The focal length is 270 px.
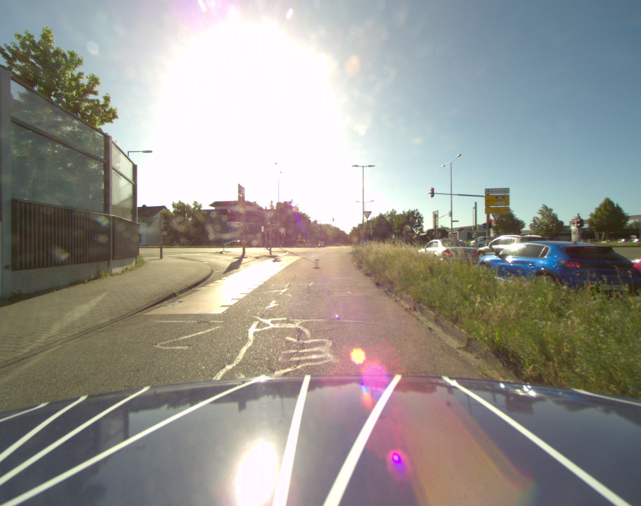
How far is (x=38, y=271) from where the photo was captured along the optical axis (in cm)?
695

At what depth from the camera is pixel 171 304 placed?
23.4ft

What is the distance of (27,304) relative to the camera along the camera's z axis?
6.37 meters

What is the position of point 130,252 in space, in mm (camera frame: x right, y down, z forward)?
(-9070, -33, 12356)

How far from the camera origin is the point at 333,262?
18.3 m

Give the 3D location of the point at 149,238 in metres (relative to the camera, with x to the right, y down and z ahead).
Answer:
(-40.09, -3.50, 60.59)

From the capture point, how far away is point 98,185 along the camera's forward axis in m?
9.48

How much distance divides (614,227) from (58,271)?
279 feet

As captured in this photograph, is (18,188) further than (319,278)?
No

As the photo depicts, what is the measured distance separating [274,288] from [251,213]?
2450 inches

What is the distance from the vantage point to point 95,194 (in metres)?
9.38

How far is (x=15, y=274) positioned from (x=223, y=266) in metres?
10.3

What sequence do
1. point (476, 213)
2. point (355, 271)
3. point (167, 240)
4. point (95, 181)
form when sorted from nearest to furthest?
point (95, 181) → point (355, 271) → point (476, 213) → point (167, 240)

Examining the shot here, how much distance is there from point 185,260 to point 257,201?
14114mm

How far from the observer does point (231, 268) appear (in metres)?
15.1

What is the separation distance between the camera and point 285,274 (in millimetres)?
12417

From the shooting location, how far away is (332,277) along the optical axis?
1155cm

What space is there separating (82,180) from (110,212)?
66.7 inches

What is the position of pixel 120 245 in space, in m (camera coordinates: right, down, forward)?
(-8.54, -0.32, 11.02)

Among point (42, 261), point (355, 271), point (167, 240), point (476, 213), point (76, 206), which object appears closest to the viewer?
point (42, 261)

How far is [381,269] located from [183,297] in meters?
6.95

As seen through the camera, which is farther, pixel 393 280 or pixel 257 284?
pixel 257 284
